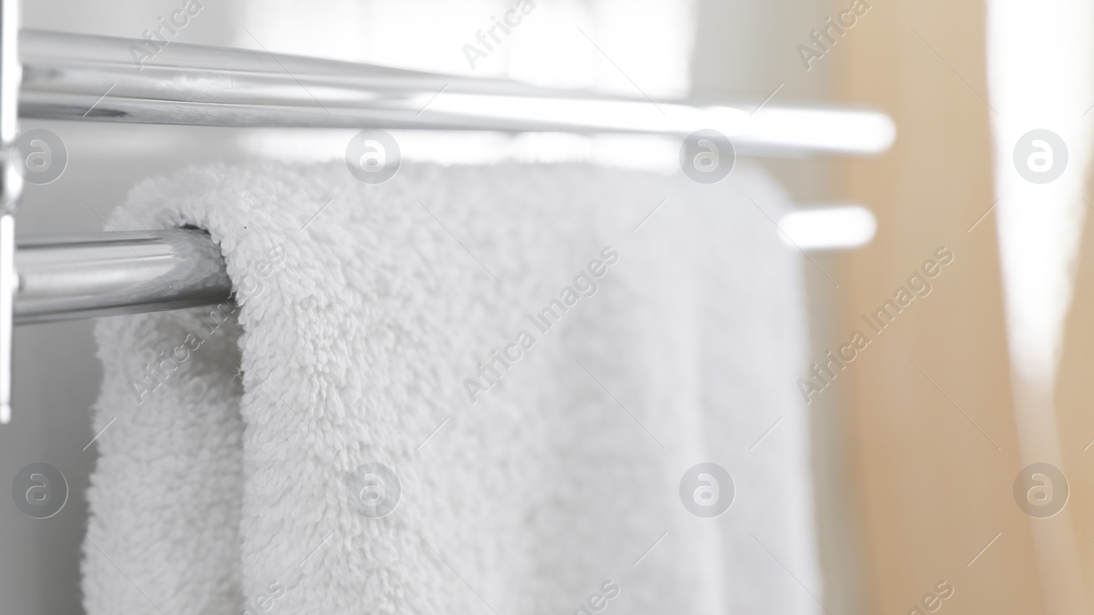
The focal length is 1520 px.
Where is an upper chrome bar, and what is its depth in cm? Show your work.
Position in the image: (387, 96)
Opposite edges: (27, 69), (888, 136)
Size in the image = sqrt((888 - 27)^2 + (136 - 69)^2) = 864 px
True size ≈ 20.6 cm
Distance from the camera = focal length * true size / size in the image = 1520 * 20.6 / 864 = 36.2 cm
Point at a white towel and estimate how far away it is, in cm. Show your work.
Position in the image: (478, 498)
Opposite edges: (83, 567), (799, 418)
Size in the image = sqrt((799 - 83)^2 + (567 - 418)^2) = 731 px
True size ≈ 18.3 cm
Distance from the camera = focal length * true size / size in the image = 1520 * 18.3 / 731 = 38.1 cm
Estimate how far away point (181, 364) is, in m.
0.359
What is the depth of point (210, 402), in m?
0.362
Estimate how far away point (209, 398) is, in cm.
36.2
